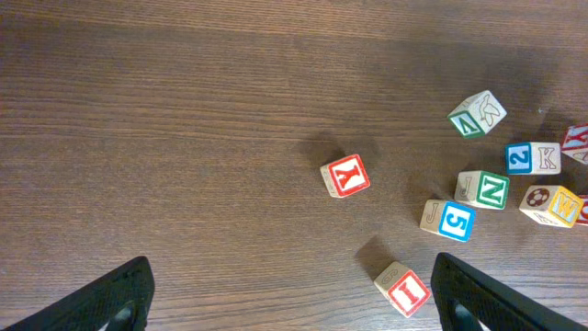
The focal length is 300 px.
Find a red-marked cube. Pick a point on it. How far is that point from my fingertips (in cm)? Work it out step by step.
Where the fingertips would meet: pixel (292, 272), depth ~ 9.5 cm
Red-marked cube: pixel (344, 173), depth ~ 25.2 cm
Ahead = object depth - fingertip depth = 25.2 - 9.5 = 15.7 cm
Right of the fingertips ~ 4.2 cm
Down from the fingertips ~ -2.8 cm
Distance = sqrt(ahead**2 + right**2 + down**2) = sqrt(15.7**2 + 4.2**2 + (-2.8)**2) = 16.5 cm
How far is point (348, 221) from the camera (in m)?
0.28
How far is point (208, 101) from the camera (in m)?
0.28
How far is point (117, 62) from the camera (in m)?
0.27
